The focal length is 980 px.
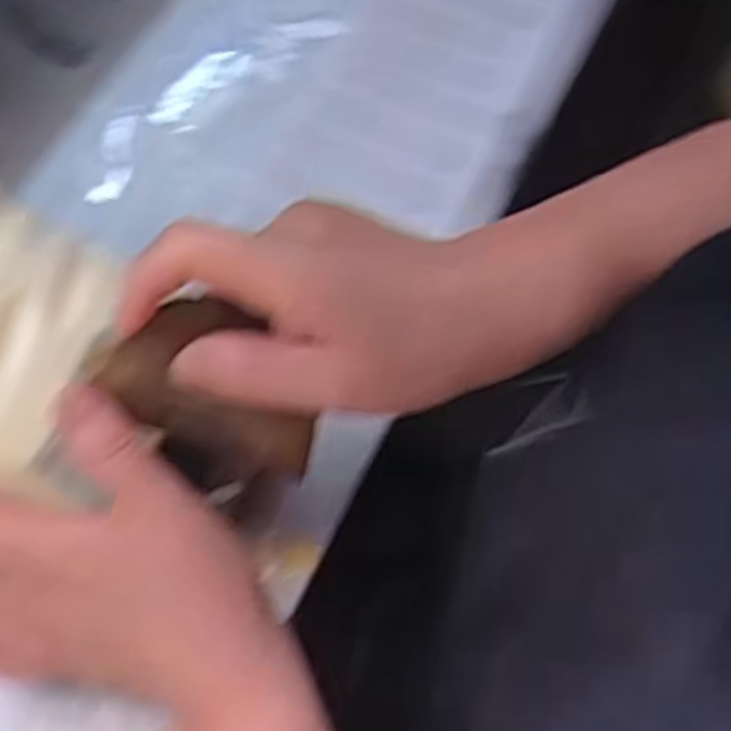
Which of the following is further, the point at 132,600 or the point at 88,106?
the point at 88,106

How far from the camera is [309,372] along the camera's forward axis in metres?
0.335

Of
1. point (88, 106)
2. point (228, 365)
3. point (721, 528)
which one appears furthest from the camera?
point (88, 106)

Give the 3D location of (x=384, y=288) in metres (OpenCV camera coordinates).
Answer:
(0.005, -0.027, 0.335)

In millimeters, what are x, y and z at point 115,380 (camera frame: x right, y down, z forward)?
(-92, 5, 352)

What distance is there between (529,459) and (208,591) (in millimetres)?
121

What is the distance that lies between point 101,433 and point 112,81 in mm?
303

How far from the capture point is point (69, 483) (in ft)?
1.158

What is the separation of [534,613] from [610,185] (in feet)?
0.618

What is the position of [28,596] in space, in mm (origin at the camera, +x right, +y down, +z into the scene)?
(-120, 81, 346)

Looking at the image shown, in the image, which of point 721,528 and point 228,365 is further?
point 228,365

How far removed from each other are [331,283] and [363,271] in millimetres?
14

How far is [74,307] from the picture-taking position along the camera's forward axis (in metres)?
0.356

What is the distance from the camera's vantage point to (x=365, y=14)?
1.914 feet

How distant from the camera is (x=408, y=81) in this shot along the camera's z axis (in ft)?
1.868

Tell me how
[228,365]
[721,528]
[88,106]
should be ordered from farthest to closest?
[88,106] > [228,365] > [721,528]

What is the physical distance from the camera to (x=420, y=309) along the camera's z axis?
13.39 inches

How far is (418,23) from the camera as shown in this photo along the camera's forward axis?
0.586 meters

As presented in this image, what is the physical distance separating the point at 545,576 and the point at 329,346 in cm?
10.2

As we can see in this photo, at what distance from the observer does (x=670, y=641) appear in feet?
0.973

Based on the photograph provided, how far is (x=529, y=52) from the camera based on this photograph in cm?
58.9

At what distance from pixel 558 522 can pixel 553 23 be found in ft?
1.194
